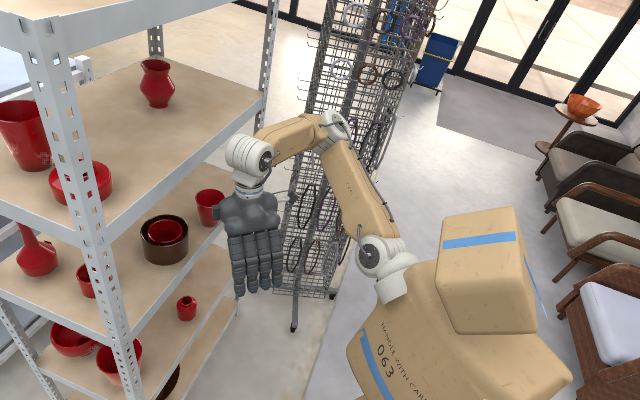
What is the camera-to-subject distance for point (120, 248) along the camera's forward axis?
116.8 cm

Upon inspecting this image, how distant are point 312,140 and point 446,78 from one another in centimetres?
609.3

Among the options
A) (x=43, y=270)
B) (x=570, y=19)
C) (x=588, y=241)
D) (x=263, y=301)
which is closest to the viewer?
(x=43, y=270)

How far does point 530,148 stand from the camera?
15.884 feet

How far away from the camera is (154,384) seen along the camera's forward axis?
4.420 feet

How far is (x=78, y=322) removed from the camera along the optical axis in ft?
3.181

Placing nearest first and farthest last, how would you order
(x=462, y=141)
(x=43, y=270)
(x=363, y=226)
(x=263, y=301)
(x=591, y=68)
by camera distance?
(x=363, y=226) < (x=43, y=270) < (x=263, y=301) < (x=462, y=141) < (x=591, y=68)

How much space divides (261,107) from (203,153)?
0.378 meters

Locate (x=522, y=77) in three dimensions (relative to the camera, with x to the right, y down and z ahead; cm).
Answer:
(337.9, -204.4, 615.9)

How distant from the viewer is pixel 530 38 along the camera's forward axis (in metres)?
10.488

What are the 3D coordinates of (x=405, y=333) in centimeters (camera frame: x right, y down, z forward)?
(17.8, 27.8, 76.9)

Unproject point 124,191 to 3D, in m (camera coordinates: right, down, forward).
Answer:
(-0.427, -0.019, 0.807)

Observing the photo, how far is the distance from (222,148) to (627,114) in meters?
6.500

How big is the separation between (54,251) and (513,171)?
14.520ft

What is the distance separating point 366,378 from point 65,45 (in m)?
0.867

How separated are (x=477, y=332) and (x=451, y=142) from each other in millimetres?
4227

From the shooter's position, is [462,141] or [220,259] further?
[462,141]

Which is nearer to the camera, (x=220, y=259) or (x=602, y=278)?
(x=220, y=259)

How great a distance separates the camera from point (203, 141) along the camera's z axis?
1008 mm

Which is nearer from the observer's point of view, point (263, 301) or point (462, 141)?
point (263, 301)

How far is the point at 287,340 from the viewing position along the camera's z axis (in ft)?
6.999

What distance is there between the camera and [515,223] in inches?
23.77

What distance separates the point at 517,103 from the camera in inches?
238.90
